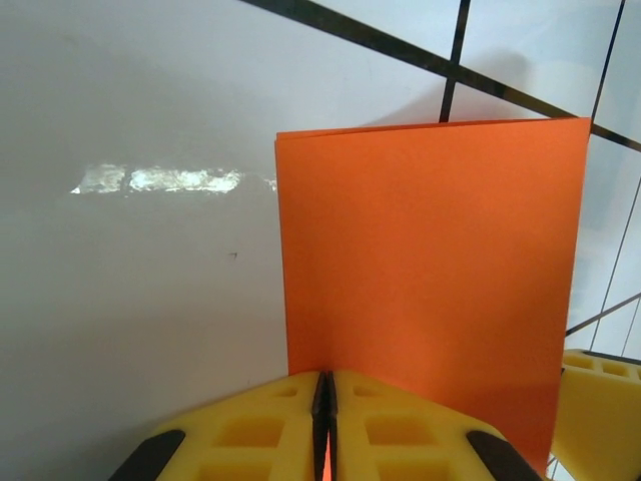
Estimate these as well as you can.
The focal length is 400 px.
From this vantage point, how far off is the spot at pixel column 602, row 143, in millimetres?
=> The camera is 172 millimetres from the spot at pixel column 602, row 143.
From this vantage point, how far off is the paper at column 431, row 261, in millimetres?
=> The camera is 96 millimetres from the paper at column 431, row 261.
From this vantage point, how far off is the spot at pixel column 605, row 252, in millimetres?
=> The camera is 217 millimetres from the spot at pixel column 605, row 252.
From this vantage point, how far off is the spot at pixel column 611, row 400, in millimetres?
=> The camera is 141 millimetres from the spot at pixel column 611, row 400.
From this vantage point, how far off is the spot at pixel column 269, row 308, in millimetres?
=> The camera is 79 millimetres from the spot at pixel column 269, row 308.
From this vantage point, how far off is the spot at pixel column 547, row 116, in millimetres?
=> The camera is 133 millimetres from the spot at pixel column 547, row 116.
